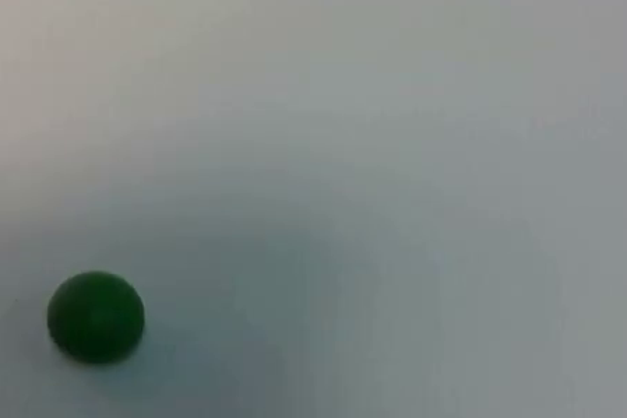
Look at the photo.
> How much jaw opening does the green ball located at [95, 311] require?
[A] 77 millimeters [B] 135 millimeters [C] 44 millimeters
C
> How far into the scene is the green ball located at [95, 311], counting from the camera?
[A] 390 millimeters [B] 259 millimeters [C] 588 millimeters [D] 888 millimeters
A
